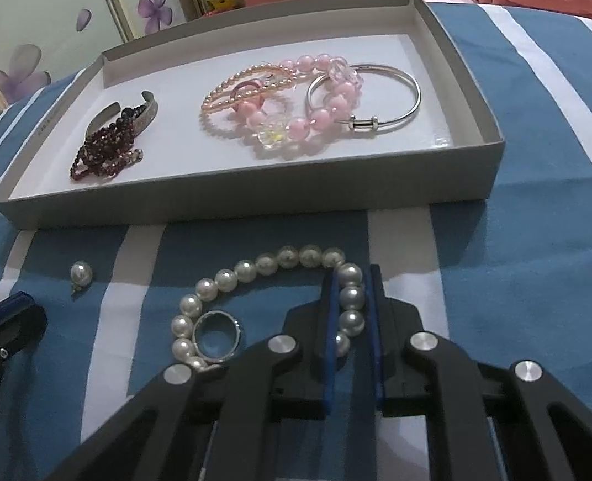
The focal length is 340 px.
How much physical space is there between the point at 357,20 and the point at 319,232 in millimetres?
208

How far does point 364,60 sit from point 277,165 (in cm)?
14.7

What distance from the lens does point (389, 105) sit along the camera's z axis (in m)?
0.185

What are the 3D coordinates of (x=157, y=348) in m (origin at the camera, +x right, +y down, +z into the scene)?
(-0.062, 0.049, 0.136)

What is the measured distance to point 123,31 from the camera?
48.91 inches

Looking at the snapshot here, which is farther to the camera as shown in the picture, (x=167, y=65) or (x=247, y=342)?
(x=167, y=65)

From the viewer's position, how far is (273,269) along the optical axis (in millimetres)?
142

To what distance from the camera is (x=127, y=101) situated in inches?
10.51

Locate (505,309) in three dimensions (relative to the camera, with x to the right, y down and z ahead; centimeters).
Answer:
(7.8, 2.9, 11.1)

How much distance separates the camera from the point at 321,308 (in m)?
0.099

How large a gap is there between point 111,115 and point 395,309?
0.280m

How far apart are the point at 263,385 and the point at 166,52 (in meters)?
0.325

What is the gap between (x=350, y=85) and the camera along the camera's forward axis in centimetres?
17.7

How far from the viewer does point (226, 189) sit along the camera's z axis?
0.141 metres

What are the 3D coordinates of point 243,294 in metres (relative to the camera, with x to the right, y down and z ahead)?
(-0.023, 0.023, 0.142)

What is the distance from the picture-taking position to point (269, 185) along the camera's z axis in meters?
0.137

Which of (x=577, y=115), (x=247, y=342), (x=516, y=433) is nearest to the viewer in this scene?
(x=516, y=433)

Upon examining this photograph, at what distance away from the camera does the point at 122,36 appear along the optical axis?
1.261 meters

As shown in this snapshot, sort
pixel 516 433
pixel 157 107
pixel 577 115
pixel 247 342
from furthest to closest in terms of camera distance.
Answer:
pixel 157 107 → pixel 577 115 → pixel 247 342 → pixel 516 433

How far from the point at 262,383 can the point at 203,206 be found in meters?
0.101

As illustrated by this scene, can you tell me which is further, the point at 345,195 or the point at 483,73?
the point at 483,73

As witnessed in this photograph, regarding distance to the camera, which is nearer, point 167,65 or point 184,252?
point 184,252

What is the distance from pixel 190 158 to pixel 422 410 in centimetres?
18.1
